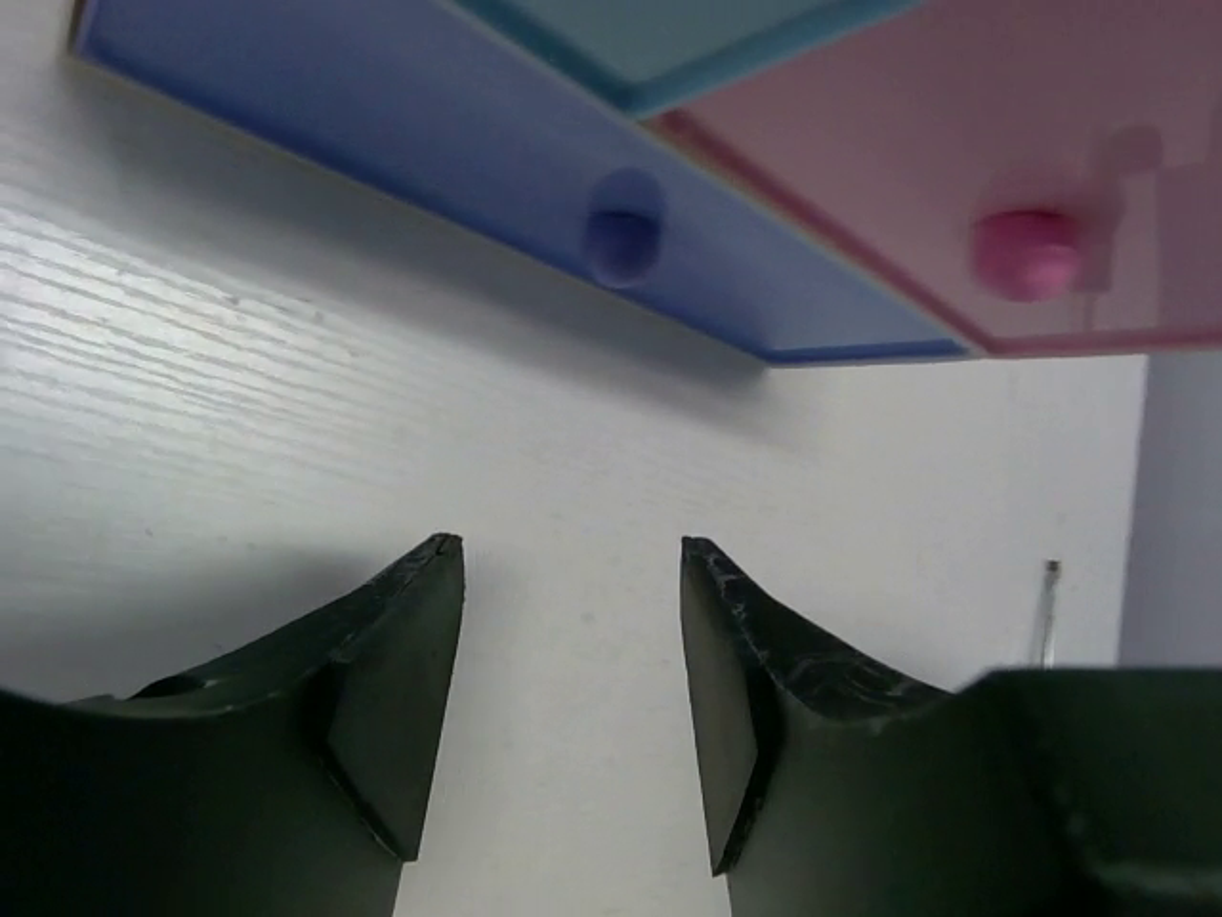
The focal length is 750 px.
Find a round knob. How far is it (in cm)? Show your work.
Pixel: (1024, 249)
Edge pixels: (1028, 211), (1028, 300)
Size in the image = 300 - 211 = 89 px
Physical size ≈ 1.8 cm
Distance = focal length · physical size / size in the image = 750 · 1.8 / 89 = 15.2 cm
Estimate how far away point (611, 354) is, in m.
0.238
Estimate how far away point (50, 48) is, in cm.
14.2
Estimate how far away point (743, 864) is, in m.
0.087
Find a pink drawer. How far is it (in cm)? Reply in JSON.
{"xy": [961, 113], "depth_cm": 11.7}
